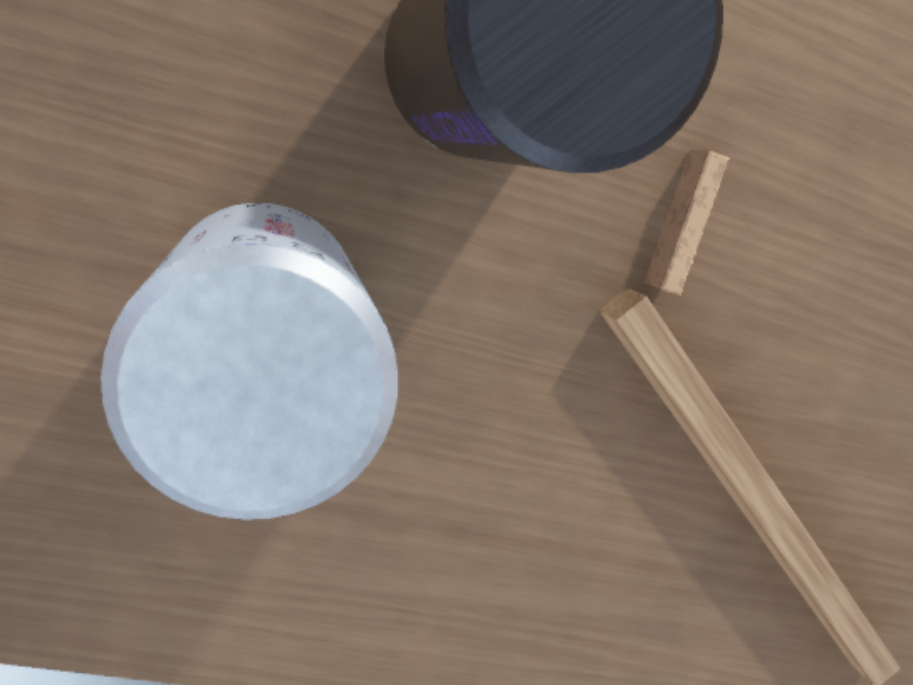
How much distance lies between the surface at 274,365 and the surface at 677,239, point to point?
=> 18.3 cm
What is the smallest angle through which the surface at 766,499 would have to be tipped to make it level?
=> 0 deg
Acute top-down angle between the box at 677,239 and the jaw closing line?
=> 72 deg
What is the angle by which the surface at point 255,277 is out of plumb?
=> 90 deg
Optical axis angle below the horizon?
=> 72 deg
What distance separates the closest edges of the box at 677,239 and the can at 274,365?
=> 11.4 cm
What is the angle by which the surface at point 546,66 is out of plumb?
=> 90 deg
